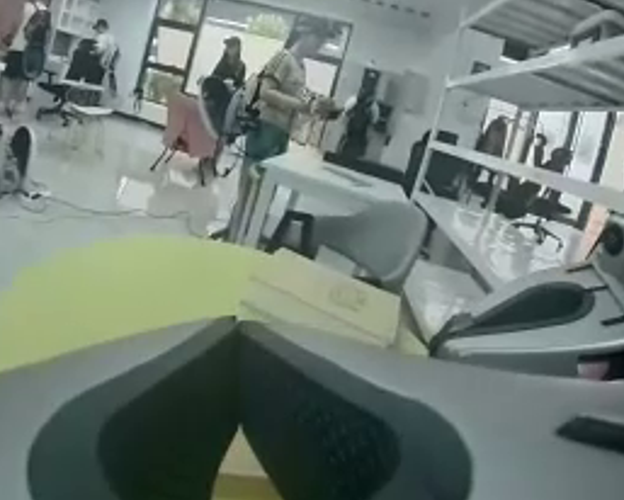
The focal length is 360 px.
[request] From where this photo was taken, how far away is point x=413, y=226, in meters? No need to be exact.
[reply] 1.22m from the camera.
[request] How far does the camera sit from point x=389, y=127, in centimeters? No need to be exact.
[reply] About 472cm from the camera.
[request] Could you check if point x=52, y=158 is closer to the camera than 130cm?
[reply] nope
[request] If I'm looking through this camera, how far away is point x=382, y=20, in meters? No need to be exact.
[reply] 4.09m or so.
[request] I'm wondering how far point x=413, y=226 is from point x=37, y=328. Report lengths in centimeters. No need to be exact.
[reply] Close to 109cm.
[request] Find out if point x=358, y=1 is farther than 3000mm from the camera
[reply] yep
